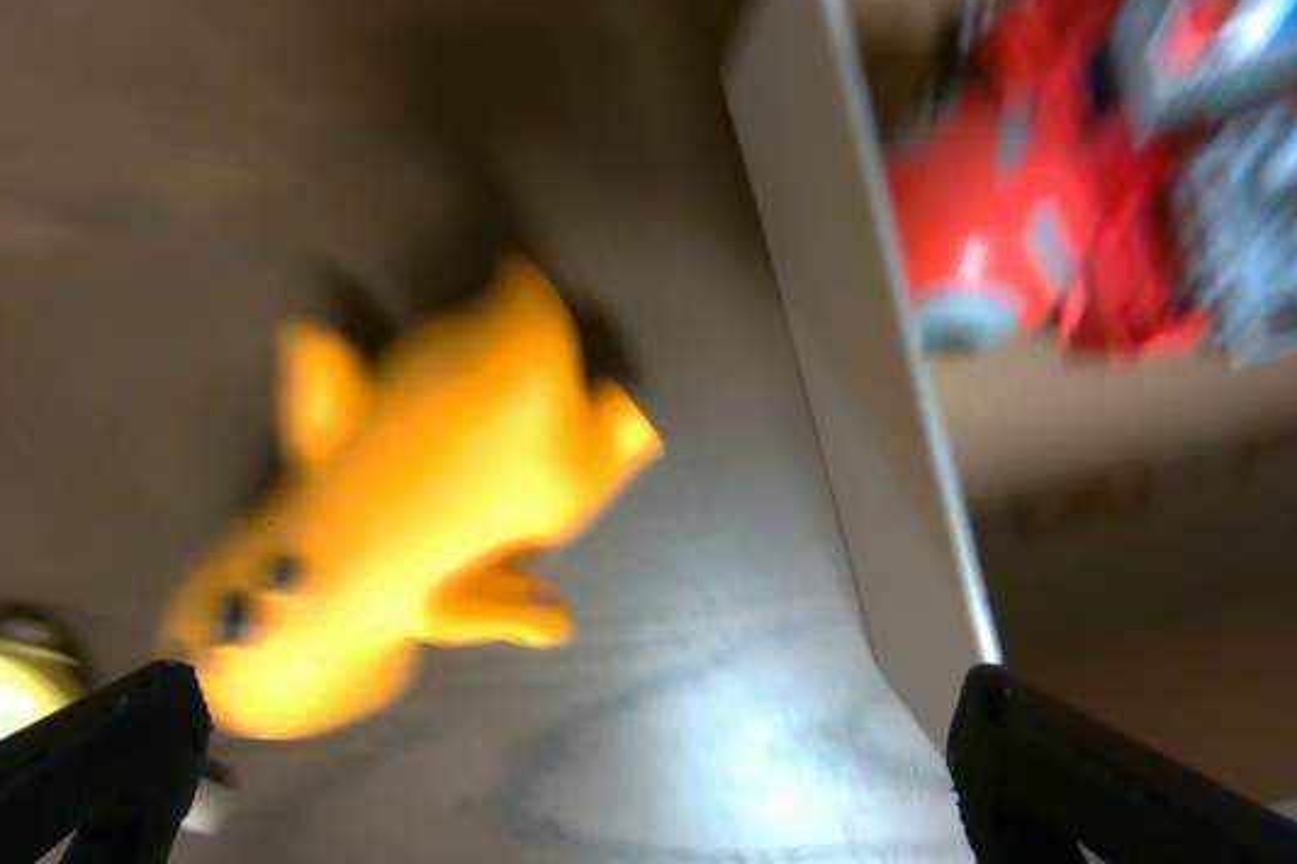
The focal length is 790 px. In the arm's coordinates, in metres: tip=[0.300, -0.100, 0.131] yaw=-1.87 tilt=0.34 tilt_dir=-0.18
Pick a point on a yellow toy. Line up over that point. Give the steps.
Yellow toy: pixel (458, 449)
Spot straight below the gripper: (578, 519)
Offset right in the image ≈ -0.026 m
Offset up in the image ≈ 0.018 m
Image right, in the arm's axes = (cos(yaw), sin(yaw)) = (cos(-1.87), sin(-1.87)) = (-0.295, -0.956)
Image up, in the arm's axes = (-sin(yaw), cos(yaw)) = (0.956, -0.295)
Move = offset right * image right + offset up * image up = -0.026 * (-0.295, -0.956) + 0.018 * (0.956, -0.295) = (0.025, 0.020) m
Target = tip + move = (0.300, -0.100) + (0.025, 0.020) = (0.325, -0.080) m
Distance to move = sqrt(0.025^2 + 0.020^2) = 0.032 m
Lined up to begin with (within 0.02 m)? 0.032 >= 0.02, so no
